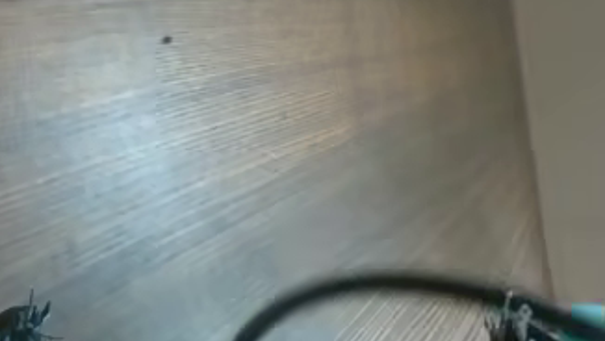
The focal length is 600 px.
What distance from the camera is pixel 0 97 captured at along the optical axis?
0.670 feet

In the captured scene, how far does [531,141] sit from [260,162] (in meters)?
0.704

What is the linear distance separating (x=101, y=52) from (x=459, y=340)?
0.467 meters

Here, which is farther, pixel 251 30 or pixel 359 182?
pixel 359 182

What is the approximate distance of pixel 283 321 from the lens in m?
0.344

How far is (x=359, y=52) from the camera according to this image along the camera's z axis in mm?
445

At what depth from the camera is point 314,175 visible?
0.380 meters

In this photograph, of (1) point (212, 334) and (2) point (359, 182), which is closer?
(1) point (212, 334)

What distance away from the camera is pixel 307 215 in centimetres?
37.1

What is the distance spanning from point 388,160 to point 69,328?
0.305 meters

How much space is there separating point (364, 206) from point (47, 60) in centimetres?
26.8

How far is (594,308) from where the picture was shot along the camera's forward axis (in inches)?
37.58

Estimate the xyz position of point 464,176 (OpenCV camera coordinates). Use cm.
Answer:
(16.8, 0.6, 63.7)

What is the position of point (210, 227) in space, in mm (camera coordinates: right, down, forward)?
(-45, 27, 295)

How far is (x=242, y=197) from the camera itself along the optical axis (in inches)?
12.51

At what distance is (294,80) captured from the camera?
367mm

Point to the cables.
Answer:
(331,293)

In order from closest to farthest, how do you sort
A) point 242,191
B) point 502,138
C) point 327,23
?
point 242,191
point 327,23
point 502,138
